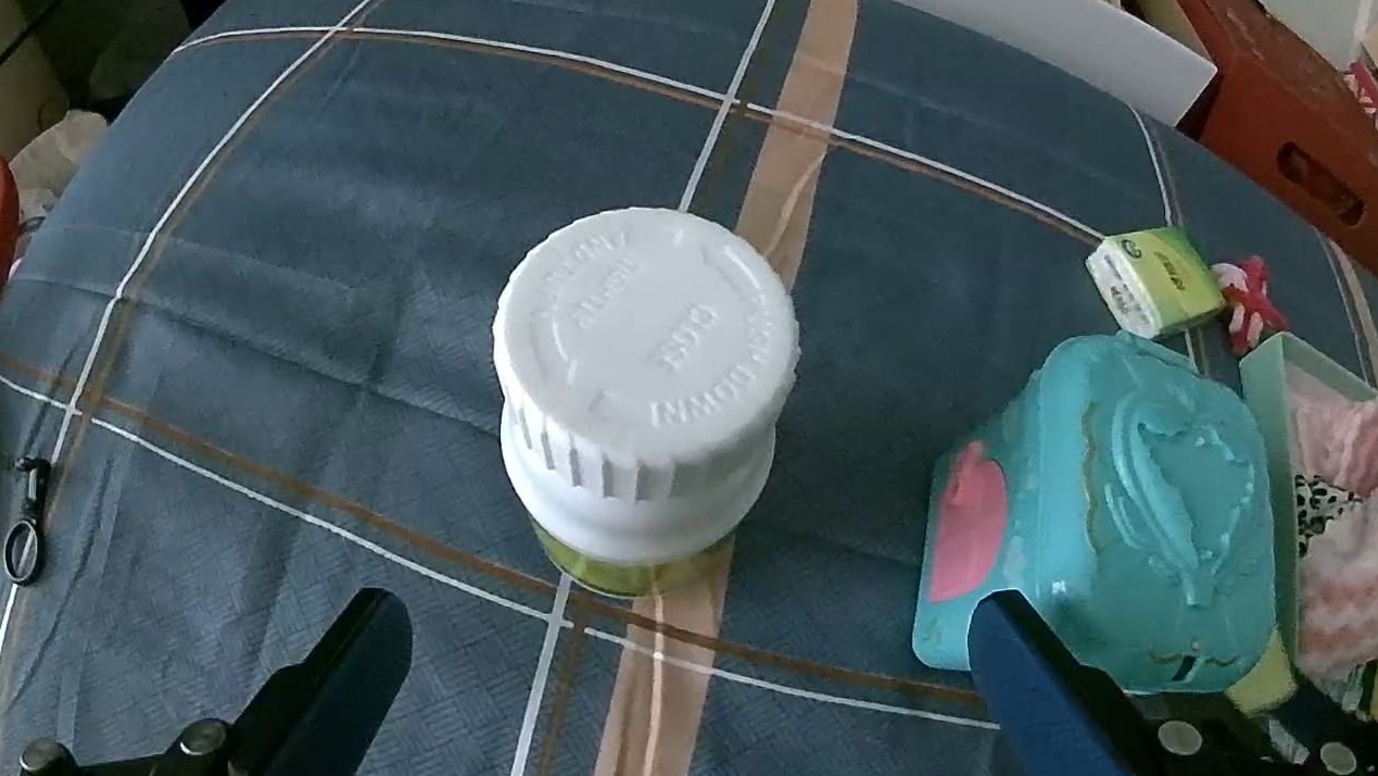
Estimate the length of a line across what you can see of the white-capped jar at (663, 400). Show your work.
Physical size ~ 4.5 cm
Edges: (501, 409), (789, 394)
Size in the image = sqrt((789 - 501)**2 + (409 - 394)**2) = 288 px
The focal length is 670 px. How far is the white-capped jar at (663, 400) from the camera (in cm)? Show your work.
Depth = focal length * physical size / size in the image = 670 * 4.5 / 288 = 10.5 cm
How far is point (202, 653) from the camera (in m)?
0.155
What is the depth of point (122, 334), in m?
0.185
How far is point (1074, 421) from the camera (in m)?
0.124
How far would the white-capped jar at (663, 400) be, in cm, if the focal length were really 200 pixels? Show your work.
Depth = focal length * physical size / size in the image = 200 * 4.5 / 288 = 3.1 cm
